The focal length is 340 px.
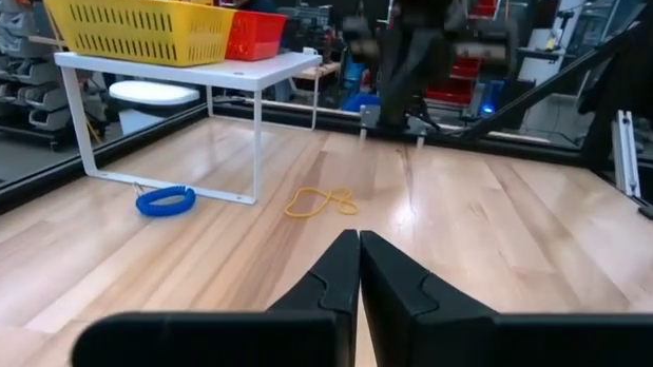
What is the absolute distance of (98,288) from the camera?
0.25 m

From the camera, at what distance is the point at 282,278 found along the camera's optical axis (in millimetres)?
277

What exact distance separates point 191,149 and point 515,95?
364.7 cm

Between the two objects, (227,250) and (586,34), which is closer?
(227,250)

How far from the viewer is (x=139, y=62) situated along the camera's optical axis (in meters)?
0.34

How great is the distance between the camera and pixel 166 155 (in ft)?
1.60

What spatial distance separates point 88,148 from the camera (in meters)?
0.40

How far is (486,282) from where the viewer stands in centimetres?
29.6

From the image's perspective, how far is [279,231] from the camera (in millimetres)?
340

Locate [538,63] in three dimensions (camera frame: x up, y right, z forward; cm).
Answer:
(120.7, 214.0, 342.0)

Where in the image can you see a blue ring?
(165, 199)

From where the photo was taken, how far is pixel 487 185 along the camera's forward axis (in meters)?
0.49

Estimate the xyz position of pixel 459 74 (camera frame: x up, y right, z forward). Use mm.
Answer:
(1114, 1359, 3485)

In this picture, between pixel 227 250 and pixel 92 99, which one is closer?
pixel 227 250

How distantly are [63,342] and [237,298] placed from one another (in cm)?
10.6

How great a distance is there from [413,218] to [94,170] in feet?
1.25

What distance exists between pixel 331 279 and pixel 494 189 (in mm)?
477

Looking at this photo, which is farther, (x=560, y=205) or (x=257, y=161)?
(x=560, y=205)
